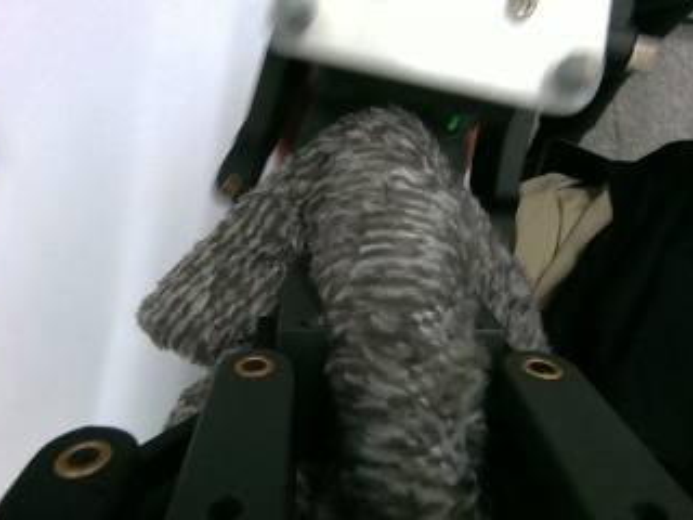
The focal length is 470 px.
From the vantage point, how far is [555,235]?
0.404 meters

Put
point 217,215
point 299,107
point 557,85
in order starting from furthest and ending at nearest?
point 217,215 > point 299,107 > point 557,85

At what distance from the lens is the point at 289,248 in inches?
3.52

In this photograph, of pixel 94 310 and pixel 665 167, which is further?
pixel 665 167

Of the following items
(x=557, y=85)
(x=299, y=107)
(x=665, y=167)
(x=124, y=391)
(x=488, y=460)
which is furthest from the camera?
(x=665, y=167)

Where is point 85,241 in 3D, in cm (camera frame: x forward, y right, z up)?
(26.9, -15.4, 1.1)

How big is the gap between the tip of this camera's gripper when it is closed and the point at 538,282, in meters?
0.321

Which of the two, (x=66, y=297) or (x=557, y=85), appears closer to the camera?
(x=557, y=85)

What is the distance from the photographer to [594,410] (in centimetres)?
6.0

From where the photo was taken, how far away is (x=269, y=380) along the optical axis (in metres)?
0.064

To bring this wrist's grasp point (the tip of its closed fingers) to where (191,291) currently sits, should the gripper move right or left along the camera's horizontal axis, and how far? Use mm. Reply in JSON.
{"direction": "left", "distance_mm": 36}

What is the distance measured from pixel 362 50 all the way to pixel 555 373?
71 millimetres

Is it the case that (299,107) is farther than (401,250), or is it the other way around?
(299,107)

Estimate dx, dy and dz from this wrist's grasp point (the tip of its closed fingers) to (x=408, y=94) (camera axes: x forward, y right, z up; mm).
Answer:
(9, 11, 51)

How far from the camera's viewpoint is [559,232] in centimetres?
40.5

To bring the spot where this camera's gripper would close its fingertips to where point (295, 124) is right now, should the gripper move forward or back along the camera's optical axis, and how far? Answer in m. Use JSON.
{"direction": "forward", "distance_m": 0.028}

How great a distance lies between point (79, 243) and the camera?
0.269 metres

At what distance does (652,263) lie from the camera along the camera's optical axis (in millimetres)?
333

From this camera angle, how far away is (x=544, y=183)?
0.432 meters

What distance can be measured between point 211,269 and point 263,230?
0.013m

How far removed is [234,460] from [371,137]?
0.186ft

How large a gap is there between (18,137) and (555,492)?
0.339m

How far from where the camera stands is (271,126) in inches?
5.31

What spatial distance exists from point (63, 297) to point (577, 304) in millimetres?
347

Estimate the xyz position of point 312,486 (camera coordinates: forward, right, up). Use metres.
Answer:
(0.070, -0.005, -0.034)

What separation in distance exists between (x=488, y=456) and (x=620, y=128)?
1.276m

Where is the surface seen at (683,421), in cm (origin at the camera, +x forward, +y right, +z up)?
(29.1, 20.3, -9.8)
